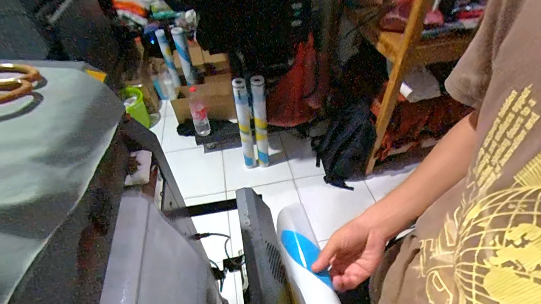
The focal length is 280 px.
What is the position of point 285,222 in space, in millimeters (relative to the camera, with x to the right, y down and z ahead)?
(27, 132, 512)

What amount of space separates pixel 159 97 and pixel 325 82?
1.167 m

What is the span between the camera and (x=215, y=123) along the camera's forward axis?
1.685 metres

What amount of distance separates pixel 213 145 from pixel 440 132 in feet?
4.209

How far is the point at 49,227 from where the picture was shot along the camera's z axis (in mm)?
230

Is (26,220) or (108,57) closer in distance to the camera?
(26,220)

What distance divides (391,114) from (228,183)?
91.1 cm

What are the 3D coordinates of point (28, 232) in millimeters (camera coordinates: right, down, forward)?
(-193, 64, 220)

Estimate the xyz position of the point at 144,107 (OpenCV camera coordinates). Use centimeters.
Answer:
(-81.5, -29.0, 178.1)

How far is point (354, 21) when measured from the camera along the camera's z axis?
1.395 meters

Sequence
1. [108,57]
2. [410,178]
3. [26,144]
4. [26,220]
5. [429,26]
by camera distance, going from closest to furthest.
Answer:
[26,220], [26,144], [410,178], [429,26], [108,57]

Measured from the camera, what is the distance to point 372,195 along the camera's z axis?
1601 mm

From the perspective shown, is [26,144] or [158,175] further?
[158,175]

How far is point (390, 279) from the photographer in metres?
0.443

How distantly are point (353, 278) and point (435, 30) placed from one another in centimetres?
113.9

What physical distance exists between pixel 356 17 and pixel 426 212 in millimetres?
1260

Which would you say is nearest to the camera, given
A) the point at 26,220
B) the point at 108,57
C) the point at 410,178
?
the point at 26,220

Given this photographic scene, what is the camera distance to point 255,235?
0.578 meters

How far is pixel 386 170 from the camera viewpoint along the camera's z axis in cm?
155.1

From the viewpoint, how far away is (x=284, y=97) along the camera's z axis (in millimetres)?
1411

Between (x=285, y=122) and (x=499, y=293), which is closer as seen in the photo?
(x=499, y=293)

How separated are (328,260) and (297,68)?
3.396 feet

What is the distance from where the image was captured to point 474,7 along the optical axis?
3.718 ft
